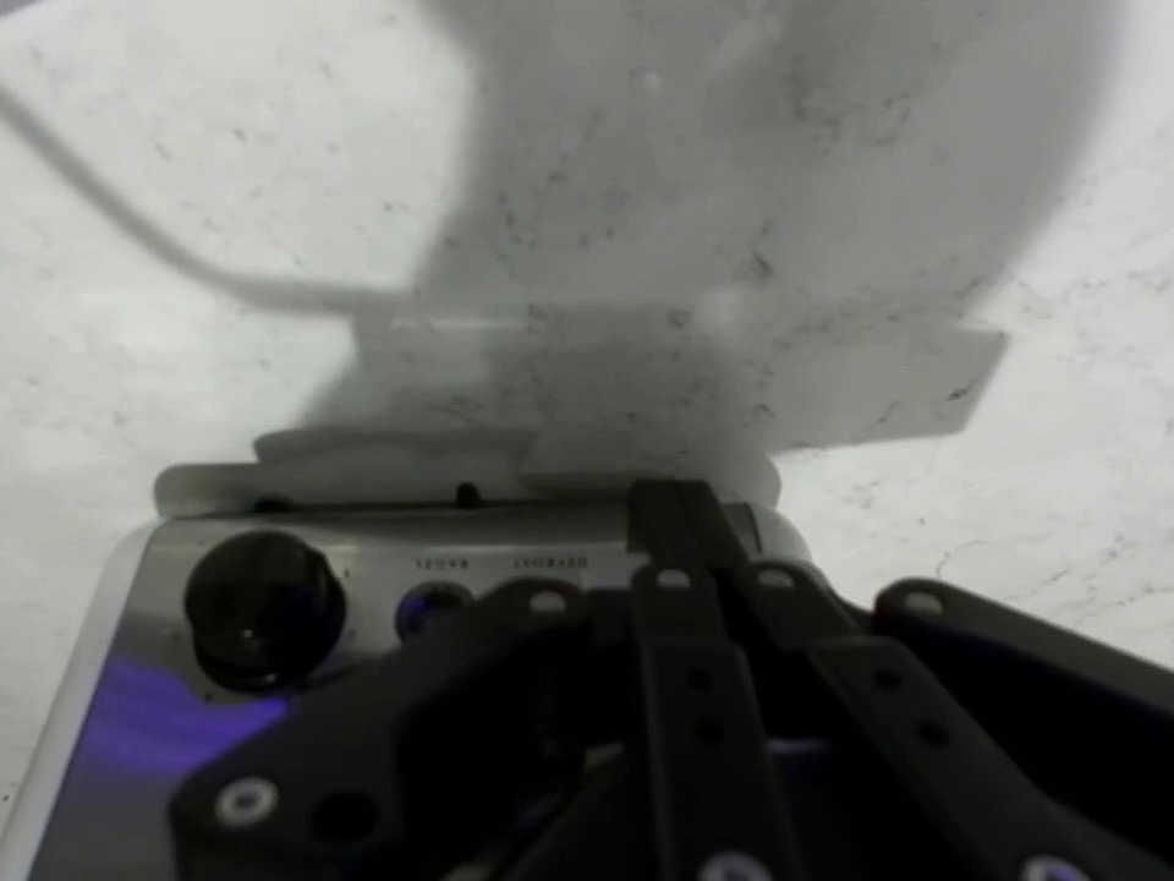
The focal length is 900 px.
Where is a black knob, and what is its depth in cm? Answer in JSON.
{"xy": [263, 607], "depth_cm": 16.2}
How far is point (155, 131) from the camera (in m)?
0.151
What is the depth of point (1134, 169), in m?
0.154
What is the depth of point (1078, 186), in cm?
15.6
